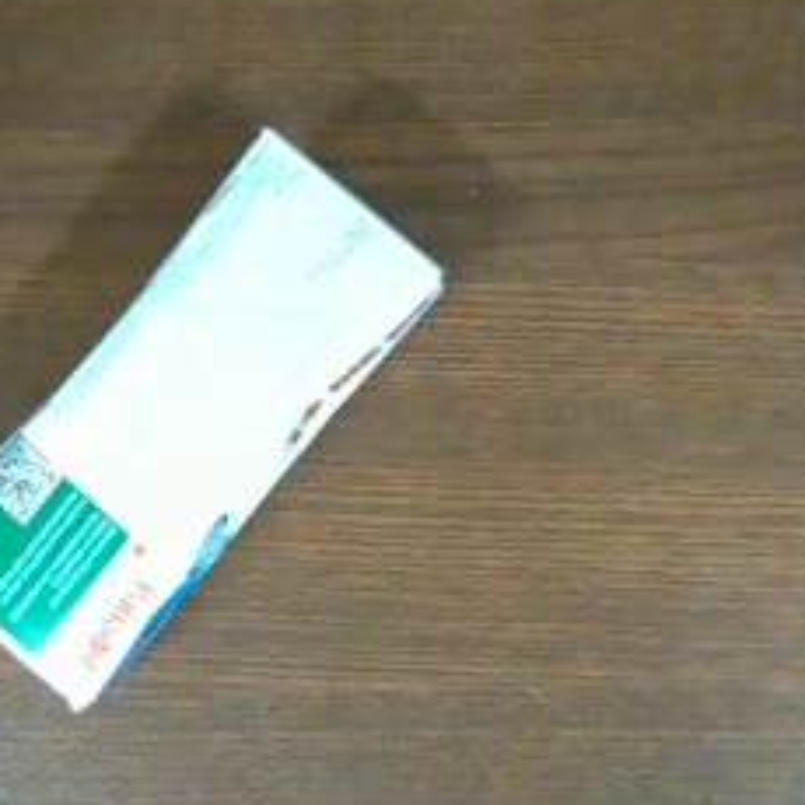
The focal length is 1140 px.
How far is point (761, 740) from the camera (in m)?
0.258
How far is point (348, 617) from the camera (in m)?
0.263
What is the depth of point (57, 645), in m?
0.230
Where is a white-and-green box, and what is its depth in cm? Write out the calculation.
Position in the image: (99, 512)
Opposite edges: (96, 350), (267, 496)
Size in the image = √((267 − 96)² + (496 − 350)²) = 225 px
True size ≈ 4.7 cm
Depth = focal length × true size / size in the image = 1140 × 4.7 / 225 = 23.8 cm
